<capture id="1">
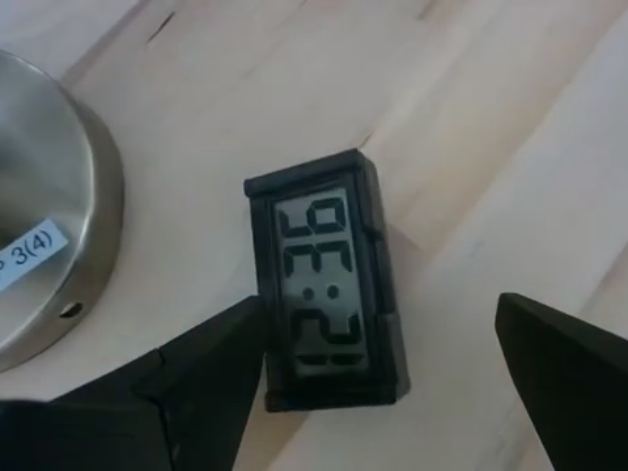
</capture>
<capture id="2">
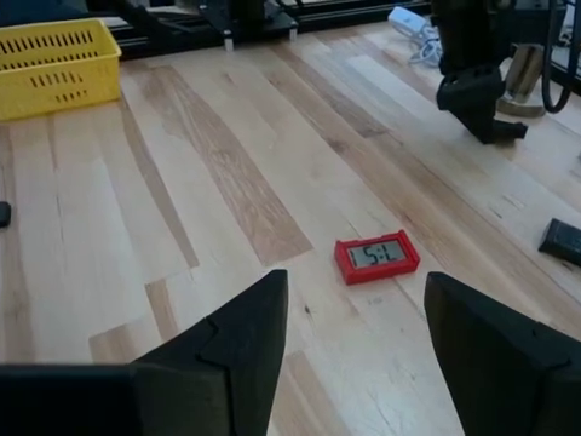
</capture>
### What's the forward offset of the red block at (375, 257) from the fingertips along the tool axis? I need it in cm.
18.8

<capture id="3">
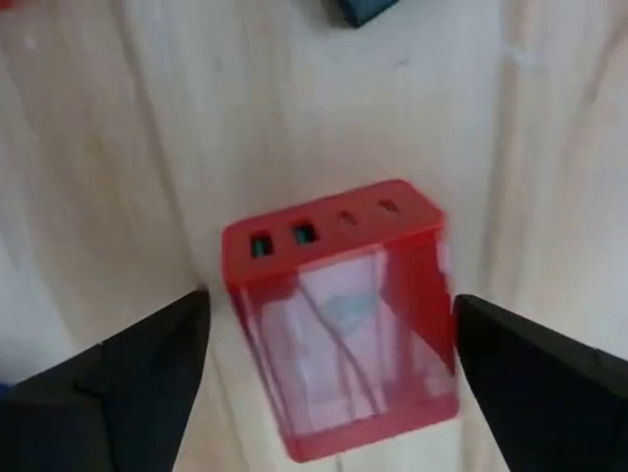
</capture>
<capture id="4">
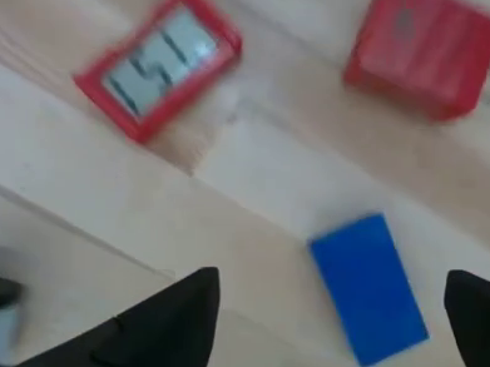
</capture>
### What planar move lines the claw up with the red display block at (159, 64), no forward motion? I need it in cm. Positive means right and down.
-6.5, -5.6

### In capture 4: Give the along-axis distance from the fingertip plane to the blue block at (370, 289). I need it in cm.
5.6

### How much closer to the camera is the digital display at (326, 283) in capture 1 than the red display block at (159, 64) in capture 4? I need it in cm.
4.6

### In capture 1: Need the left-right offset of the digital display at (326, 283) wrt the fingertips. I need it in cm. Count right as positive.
-1.6

